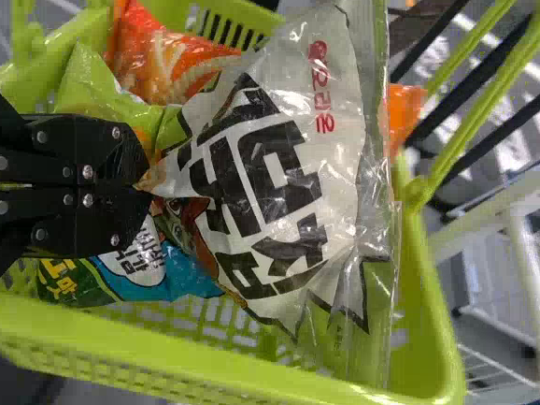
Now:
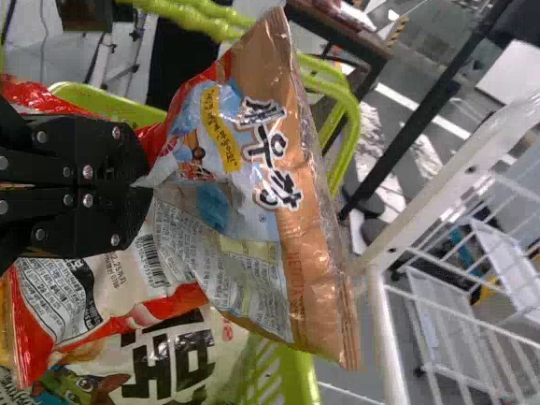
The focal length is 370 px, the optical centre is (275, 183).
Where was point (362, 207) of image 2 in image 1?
[419, 145]
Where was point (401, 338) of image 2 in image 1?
[442, 279]
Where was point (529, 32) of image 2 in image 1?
out of view
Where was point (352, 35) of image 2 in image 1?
out of view
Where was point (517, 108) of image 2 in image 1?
out of view
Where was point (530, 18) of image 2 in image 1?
out of view
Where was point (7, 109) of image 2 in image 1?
on the gripper
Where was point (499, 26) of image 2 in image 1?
out of view
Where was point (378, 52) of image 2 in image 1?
out of view
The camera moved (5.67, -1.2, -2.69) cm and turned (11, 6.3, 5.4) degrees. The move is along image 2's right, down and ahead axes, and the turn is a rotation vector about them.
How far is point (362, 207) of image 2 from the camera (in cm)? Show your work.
Match in image 1: (419, 145)
Lens distortion: small
With the camera's turn undone = (419, 145) rotated by (-11, -6.3, -5.4) degrees = (373, 205)
Shift in x = 373 - 362 = 11 px
Pixels from centre = 373 - 275 = 98 px
Depth = (focal length * move right - pixels from centre * move ahead) / shift = (370 * 5.67 - 98 * (-2.69)) / 11 = (2097.9 - (-263.62)) / 11 = 2361.52 / 11 = 214.7 cm
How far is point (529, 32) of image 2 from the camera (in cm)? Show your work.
Match in image 1: out of view, so can't triangulate
Depth by eye ~ 138.2 cm
